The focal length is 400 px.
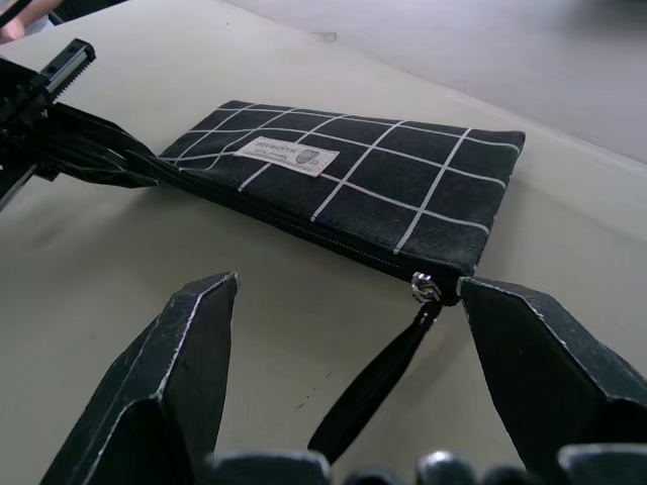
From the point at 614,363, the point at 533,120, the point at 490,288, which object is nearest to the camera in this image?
the point at 614,363

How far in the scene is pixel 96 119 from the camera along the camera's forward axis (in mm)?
229

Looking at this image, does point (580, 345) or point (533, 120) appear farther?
point (533, 120)

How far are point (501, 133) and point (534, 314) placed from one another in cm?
16.8

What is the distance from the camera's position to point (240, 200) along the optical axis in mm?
203

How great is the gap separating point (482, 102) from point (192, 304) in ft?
0.817

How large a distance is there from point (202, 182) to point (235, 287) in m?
0.130

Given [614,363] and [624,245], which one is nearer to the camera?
[614,363]

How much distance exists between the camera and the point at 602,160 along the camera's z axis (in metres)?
0.210

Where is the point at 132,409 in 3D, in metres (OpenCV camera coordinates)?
(-0.026, 0.024, 0.056)

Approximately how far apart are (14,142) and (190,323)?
20.7 centimetres

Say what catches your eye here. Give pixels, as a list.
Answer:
- black pull strap (374, 389)

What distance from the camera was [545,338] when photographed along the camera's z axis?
6.7 centimetres

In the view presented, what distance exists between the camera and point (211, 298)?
0.080 meters

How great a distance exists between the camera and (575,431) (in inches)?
2.41

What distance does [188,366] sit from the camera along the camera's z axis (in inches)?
2.57

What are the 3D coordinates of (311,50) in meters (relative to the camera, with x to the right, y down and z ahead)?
(-0.005, -0.171, 0.353)

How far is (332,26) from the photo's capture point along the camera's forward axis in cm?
37.5
